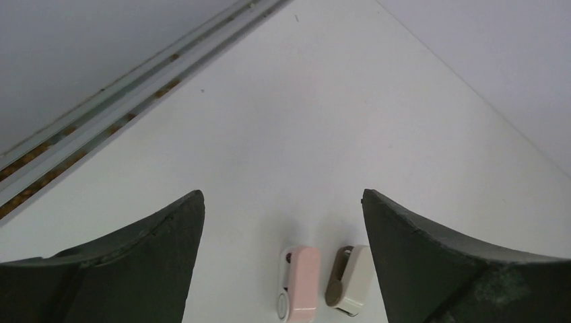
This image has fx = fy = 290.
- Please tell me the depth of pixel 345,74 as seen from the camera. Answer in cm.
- Around 41.5 centimeters.
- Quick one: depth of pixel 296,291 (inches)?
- It's 9.7 inches away.
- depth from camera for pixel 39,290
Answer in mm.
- Maybe 51 millimeters.
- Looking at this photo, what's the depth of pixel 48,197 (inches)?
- 9.0 inches, roughly.
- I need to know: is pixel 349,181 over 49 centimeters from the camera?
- Nope
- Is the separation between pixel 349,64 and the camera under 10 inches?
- Nope
